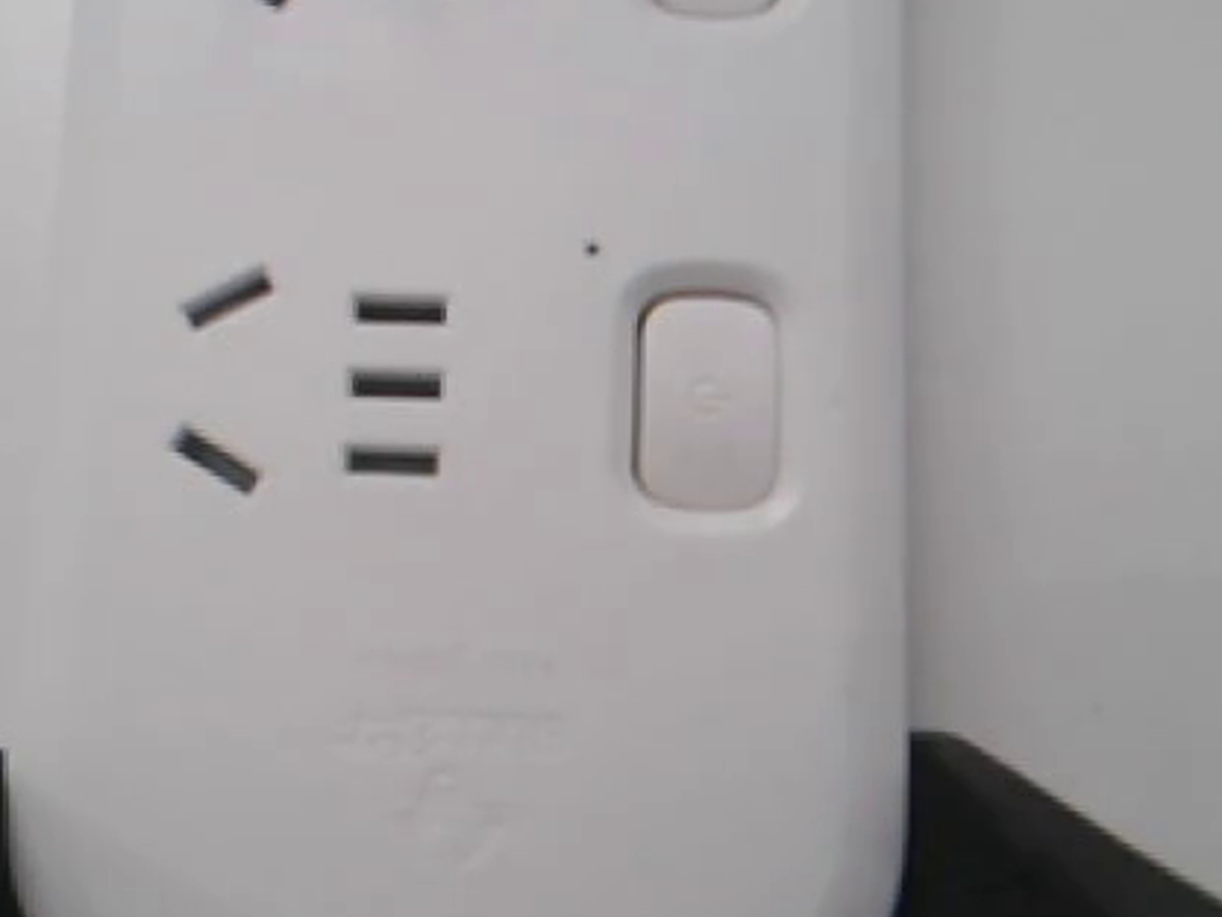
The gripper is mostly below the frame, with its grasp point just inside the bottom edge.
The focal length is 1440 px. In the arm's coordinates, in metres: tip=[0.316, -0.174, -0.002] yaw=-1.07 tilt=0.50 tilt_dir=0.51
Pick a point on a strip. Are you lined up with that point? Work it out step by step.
Strip: pixel (442, 618)
Spot straight below the gripper: (455, 905)
Gap right in the image: about -0.001 m
Gap up in the image: about 0.022 m
Image right, in the arm's axes = (cos(yaw), sin(yaw)) = (cos(-1.07), sin(-1.07)) = (0.480, -0.877)
Image up, in the arm's axes = (-sin(yaw), cos(yaw)) = (0.877, 0.480)
Move = gap right * image right + gap up * image up = -0.001 * (0.480, -0.877) + 0.022 * (0.877, 0.480) = (0.019, 0.011) m
Target = tip + move = (0.316, -0.174) + (0.019, 0.011) = (0.335, -0.163) m
Length of the move = sqrt(0.019^2 + 0.011^2) = 0.022 m
Lined up (within 0.02 m)? 0.022 >= 0.02, so no
